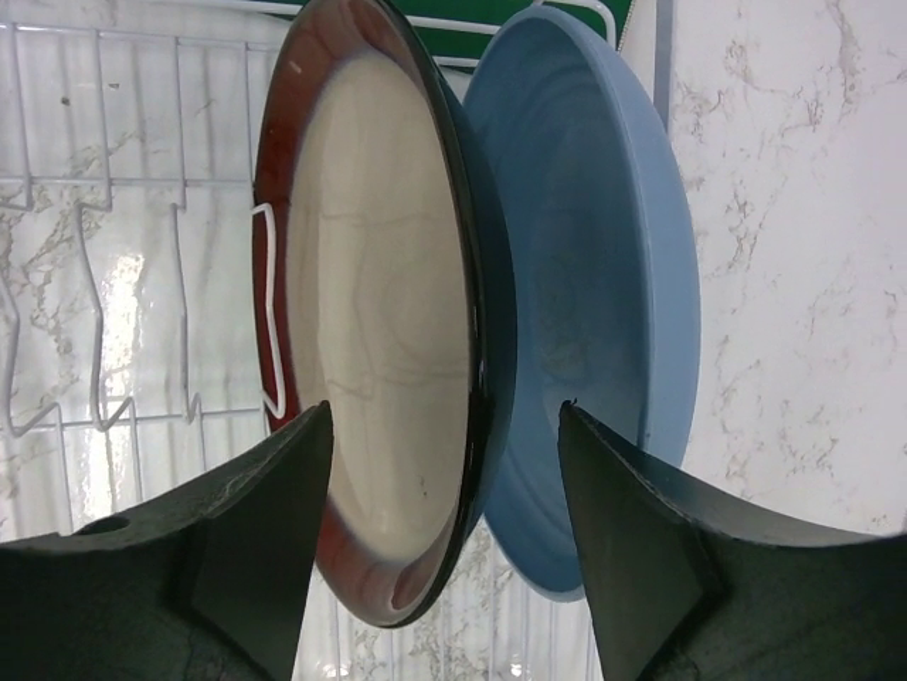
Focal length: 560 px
Q1. If a spotlight crossed the photo starting at the left edge, would it light the rack at (115, 410) before or after lighting the centre?
A1. Before

Q2. If the camera turned toward the rack at (115, 410) and badly overshot, from which edge of the view would the rack at (115, 410) leave, right or left?
A2. Right

